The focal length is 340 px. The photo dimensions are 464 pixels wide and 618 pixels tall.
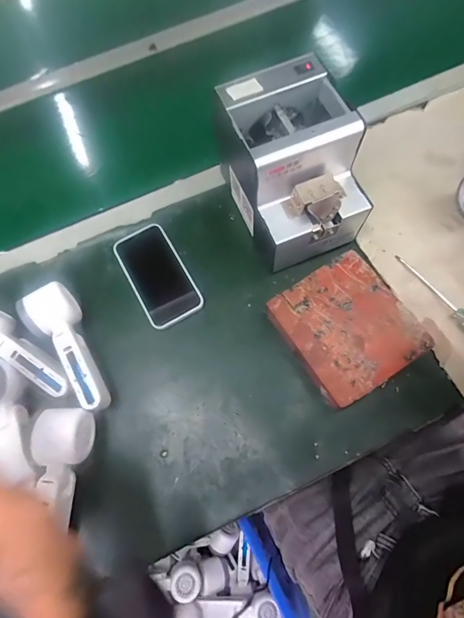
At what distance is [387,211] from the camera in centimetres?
45.9

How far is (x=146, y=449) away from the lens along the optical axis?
15.27 inches

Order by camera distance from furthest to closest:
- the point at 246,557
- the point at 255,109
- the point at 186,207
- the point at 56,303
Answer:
the point at 246,557, the point at 186,207, the point at 56,303, the point at 255,109

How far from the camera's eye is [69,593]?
228 mm

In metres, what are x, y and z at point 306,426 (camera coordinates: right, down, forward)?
(0.085, 0.135, 0.382)

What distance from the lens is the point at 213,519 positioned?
0.357m

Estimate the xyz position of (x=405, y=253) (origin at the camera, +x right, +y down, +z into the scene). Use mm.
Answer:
(230, -74, 446)

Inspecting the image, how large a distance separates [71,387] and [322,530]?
0.381 meters

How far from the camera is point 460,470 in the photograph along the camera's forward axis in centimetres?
44.9

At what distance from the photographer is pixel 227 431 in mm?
387

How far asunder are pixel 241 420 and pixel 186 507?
0.354ft

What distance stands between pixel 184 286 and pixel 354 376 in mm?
233

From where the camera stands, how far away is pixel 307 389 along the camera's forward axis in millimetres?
397

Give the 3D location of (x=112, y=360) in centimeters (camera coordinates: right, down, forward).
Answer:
(-15.0, 6.5, 42.2)

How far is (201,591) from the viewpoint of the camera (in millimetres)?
641

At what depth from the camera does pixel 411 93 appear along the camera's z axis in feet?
1.720

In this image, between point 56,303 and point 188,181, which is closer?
point 56,303

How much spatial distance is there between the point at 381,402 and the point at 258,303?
0.607 ft

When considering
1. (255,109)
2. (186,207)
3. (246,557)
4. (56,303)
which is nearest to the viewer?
(255,109)

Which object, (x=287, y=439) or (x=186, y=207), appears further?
(x=186, y=207)

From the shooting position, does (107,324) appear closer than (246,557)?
Yes

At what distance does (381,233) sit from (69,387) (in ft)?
1.440

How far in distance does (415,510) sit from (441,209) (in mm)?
395
